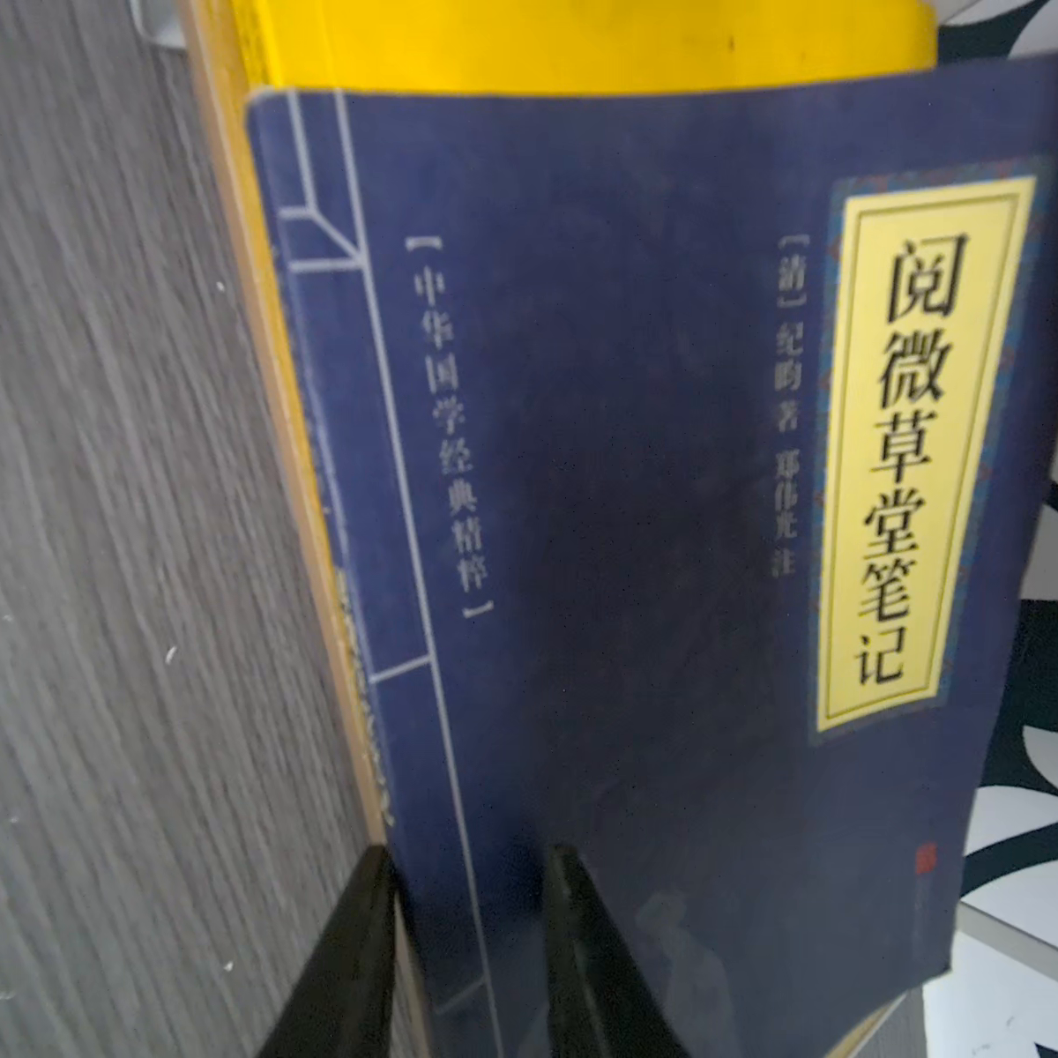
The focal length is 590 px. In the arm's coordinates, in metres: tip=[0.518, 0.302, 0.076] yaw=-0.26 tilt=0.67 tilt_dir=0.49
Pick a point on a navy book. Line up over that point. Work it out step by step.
Navy book: pixel (589, 459)
Spot straight below the gripper: (473, 873)
Offset right in the image ≈ 0.013 m
Offset up in the image ≈ 0.060 m
Image right, in the arm's axes = (cos(yaw), sin(yaw)) = (cos(-0.26), sin(-0.26)) = (0.966, -0.257)
Image up, in the arm's axes = (-sin(yaw), cos(yaw)) = (0.257, 0.966)
Move = offset right × image right + offset up × image up = 0.013 × (0.966, -0.257) + 0.060 × (0.257, 0.966) = (0.028, 0.055) m
Target = tip + move = (0.518, 0.302) + (0.028, 0.055) = (0.546, 0.357) m
Length of the move = √(0.028² + 0.055²) = 0.062 m
Lined up before moving (within 0.02 m)? 0.062 ≥ 0.02, so no
